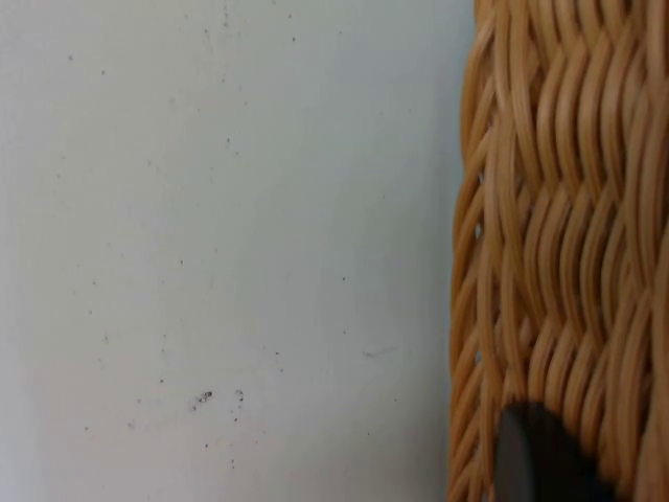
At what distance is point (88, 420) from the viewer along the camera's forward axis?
0.161 meters

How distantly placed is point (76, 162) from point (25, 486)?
78mm

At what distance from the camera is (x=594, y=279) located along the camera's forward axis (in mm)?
114

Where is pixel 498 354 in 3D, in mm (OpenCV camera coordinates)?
(34, 19, 136)

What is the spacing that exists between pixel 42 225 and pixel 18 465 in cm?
5.7

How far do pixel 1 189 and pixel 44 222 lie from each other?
0.037 feet

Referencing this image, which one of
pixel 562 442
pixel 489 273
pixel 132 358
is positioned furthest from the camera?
pixel 132 358

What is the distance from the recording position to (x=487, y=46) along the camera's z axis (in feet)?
0.423

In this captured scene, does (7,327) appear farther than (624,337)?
Yes

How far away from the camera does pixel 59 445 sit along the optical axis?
0.158 m

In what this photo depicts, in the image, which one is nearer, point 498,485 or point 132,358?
point 498,485

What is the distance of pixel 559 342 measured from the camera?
0.403 feet

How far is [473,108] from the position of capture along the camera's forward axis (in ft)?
0.441

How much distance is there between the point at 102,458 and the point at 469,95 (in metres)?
0.125

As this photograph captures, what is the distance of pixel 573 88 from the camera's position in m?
0.113

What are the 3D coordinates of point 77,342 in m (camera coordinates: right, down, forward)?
(-0.064, 0.020, 0.158)

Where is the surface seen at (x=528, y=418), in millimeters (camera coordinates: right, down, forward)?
(31, 26, 106)

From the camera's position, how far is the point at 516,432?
0.333 ft

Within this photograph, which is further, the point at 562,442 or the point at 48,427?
the point at 48,427

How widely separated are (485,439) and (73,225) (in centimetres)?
10.7

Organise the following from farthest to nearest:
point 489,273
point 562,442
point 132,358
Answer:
1. point 132,358
2. point 489,273
3. point 562,442

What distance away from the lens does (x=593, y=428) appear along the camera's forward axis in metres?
0.112

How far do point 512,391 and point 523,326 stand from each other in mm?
14
